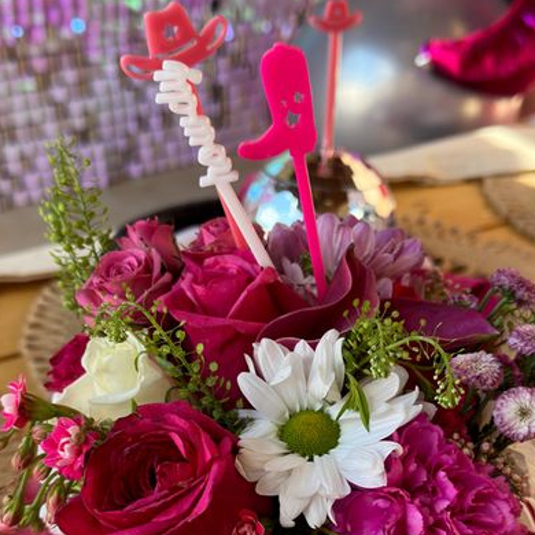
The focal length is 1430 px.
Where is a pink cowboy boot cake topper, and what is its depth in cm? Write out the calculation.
Pixel: (290, 135)
Opposite edges: (276, 41), (323, 296)
Span in pixels = √((323 − 276)² + (296 − 41)²) = 259 px
True span ≈ 10.7 cm
Depth = focal length × true span ÷ span in pixels = 1430 × 10.7 ÷ 259 = 59.1 cm
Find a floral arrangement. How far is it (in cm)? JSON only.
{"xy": [298, 435], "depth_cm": 56.0}
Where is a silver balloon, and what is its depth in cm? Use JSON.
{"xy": [393, 59], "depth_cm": 172.1}
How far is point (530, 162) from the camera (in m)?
1.332
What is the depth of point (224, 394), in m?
0.580
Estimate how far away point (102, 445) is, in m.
0.543
